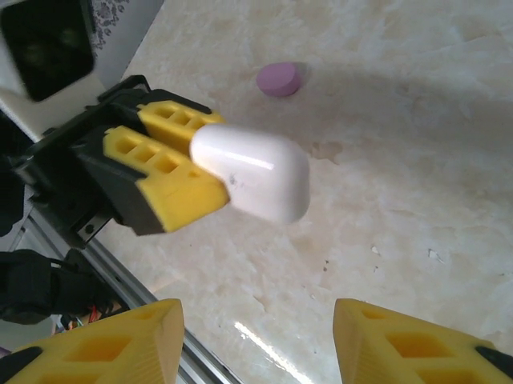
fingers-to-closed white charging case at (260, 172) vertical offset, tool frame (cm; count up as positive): +2.5
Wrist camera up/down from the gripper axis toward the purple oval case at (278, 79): up
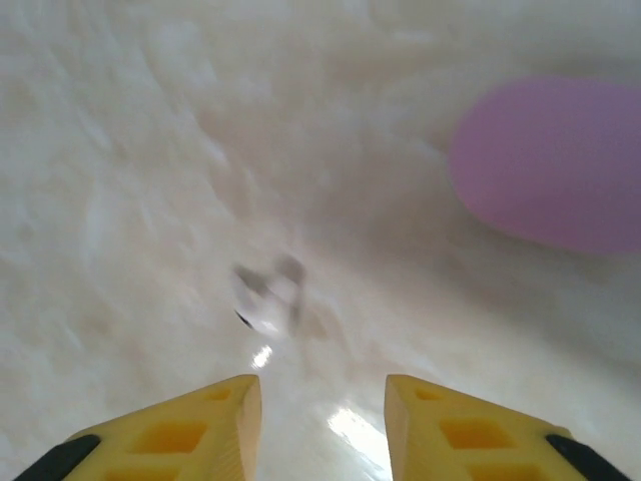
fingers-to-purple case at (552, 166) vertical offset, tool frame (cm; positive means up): +4.7
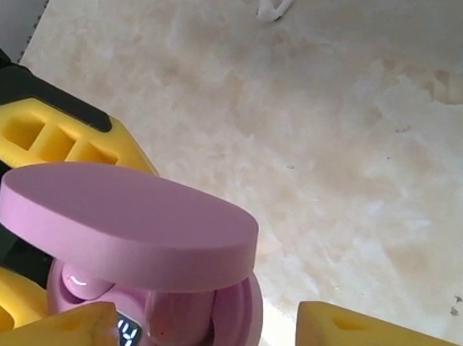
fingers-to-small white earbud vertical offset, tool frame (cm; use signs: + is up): +2.0
